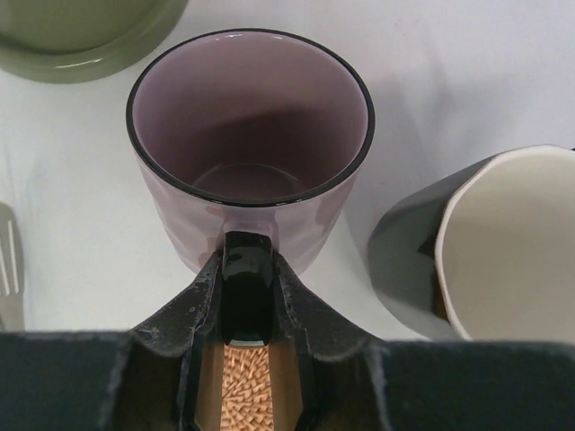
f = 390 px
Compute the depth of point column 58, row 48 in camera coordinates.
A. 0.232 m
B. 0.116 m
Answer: A
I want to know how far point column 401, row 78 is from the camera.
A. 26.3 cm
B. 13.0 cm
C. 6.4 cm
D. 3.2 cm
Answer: A
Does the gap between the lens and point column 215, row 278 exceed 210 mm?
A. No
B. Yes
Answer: A
